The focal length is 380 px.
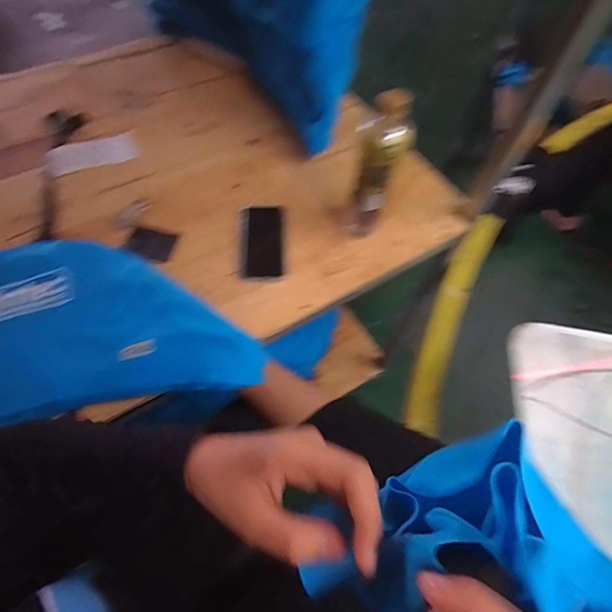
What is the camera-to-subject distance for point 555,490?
0.435 m

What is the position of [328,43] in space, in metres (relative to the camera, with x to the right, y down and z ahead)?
(0.033, -0.389, 0.570)

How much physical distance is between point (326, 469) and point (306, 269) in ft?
1.346

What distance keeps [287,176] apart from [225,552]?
58.7 cm

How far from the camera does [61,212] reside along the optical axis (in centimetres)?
61.5

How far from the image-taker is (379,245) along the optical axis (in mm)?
617

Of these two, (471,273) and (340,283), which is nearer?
(340,283)

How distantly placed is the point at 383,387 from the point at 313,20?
99.0cm

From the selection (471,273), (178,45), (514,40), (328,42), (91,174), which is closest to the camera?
(328,42)

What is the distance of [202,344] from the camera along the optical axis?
482 millimetres

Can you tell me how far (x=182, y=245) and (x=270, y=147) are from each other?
27.2 centimetres

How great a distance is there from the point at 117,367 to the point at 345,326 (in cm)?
82.2

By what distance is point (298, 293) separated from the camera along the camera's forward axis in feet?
1.871

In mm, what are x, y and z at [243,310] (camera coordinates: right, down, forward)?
(-92, 6, 559)

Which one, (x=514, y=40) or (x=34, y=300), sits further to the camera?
(x=514, y=40)

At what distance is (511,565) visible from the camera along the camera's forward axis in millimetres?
150

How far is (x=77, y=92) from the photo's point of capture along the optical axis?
2.879 feet

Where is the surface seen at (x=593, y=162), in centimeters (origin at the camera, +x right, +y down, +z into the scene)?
(112.3, -56.0, 150.3)

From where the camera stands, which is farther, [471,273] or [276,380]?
[471,273]

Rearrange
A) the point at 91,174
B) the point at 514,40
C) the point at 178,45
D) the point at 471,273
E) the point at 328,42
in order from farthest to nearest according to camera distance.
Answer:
1. the point at 514,40
2. the point at 178,45
3. the point at 471,273
4. the point at 91,174
5. the point at 328,42

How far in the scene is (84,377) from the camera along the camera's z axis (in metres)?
0.459

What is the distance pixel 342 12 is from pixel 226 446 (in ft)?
2.016

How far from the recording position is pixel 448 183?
0.712m
